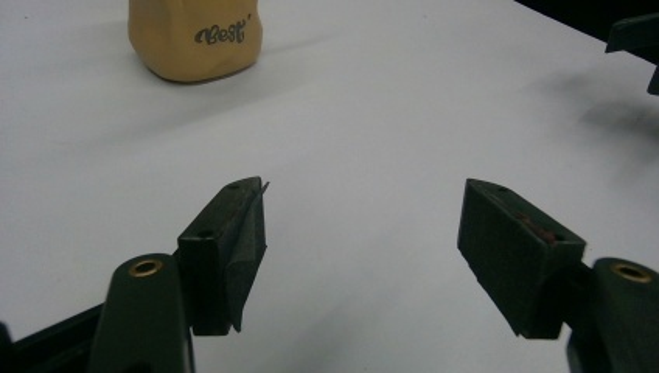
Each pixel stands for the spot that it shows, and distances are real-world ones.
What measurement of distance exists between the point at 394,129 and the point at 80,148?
183 mm

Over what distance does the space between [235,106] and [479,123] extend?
178 millimetres

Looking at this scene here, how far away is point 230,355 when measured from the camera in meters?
0.12

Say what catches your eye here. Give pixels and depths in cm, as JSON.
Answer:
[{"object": "cup", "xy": [196, 38], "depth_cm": 19.9}]

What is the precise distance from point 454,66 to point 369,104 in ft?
0.39

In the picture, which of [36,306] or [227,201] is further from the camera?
[36,306]

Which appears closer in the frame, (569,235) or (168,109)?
(569,235)

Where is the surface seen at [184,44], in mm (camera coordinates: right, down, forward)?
(-86, -84, 199)

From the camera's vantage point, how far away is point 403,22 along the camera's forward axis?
35.1cm

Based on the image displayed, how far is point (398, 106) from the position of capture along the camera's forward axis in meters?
0.25

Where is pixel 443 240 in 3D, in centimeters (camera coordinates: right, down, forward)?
(6.0, 2.8, 17.6)

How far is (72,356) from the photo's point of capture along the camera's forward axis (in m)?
0.06

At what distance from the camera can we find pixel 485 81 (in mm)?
301

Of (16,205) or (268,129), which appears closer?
(16,205)

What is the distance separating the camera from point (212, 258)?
0.226 ft

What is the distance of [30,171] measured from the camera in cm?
15.7

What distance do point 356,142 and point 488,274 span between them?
0.14m

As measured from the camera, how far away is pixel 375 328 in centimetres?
13.9
